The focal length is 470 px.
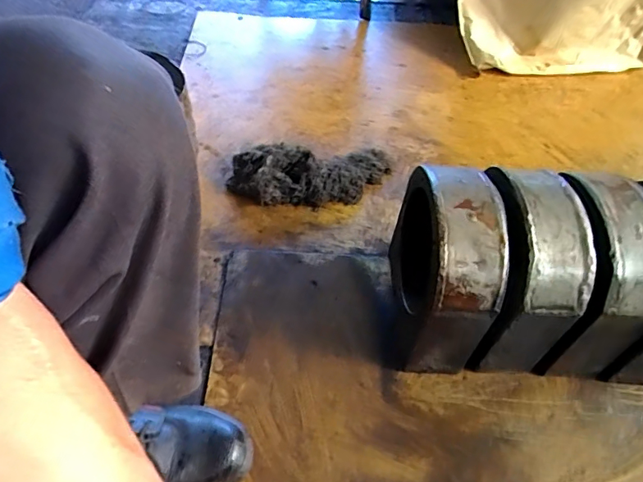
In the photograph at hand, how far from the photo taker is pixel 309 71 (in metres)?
1.180

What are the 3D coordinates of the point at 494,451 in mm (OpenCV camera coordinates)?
(224, 271, 602)

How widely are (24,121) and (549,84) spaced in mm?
1269

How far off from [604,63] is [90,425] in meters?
1.505

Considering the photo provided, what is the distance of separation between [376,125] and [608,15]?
723 mm

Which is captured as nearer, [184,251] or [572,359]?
[184,251]

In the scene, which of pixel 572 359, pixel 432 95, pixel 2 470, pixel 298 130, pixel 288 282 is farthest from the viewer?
pixel 432 95

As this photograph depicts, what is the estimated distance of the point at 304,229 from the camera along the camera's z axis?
839mm

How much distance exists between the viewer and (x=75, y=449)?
238 millimetres

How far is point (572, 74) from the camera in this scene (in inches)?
49.09

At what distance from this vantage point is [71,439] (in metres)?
0.238

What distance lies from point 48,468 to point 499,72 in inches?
50.18

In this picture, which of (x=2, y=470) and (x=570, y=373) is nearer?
(x=2, y=470)

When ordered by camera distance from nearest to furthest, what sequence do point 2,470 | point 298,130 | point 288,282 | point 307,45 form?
point 2,470, point 288,282, point 298,130, point 307,45

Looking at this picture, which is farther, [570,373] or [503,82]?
[503,82]

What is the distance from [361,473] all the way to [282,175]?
20.28 inches

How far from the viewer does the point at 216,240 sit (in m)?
0.795

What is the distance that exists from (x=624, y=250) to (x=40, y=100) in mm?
581

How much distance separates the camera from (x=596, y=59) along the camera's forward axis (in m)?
1.290

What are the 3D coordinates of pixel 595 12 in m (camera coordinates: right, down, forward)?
(0.697, -0.580, 1.187)

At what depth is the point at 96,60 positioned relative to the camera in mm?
228

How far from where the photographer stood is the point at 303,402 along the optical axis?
2.045 ft

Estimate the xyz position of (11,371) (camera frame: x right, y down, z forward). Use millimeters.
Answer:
(-152, 64, 229)
